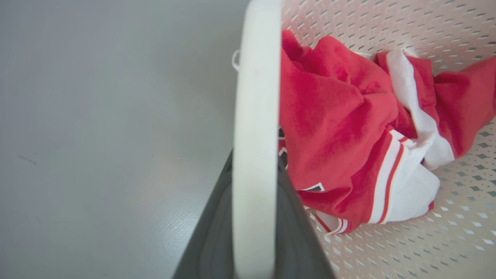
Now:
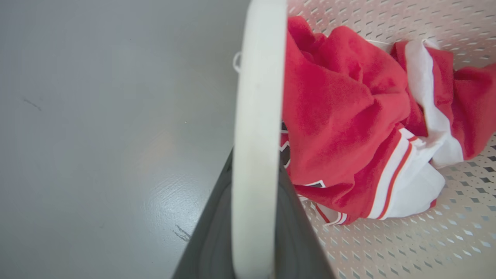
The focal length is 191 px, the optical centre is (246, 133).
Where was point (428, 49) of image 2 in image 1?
[408, 57]
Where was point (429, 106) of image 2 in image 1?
[414, 108]
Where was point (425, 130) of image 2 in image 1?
[414, 131]
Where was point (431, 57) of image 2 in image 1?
[411, 64]
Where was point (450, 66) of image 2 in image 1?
[429, 72]
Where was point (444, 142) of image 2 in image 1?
[433, 141]
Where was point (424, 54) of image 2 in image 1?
[404, 61]
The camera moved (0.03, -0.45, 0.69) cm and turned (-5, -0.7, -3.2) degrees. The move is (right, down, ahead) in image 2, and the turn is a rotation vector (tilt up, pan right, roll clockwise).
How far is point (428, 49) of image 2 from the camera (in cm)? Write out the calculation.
Same point in image 1: (408, 57)
Lens distortion: too large to triangulate
Depth ~ 14.9 cm
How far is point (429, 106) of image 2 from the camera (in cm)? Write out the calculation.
Same point in image 1: (414, 108)
Lens distortion: too large to triangulate
Depth ~ 14.3 cm
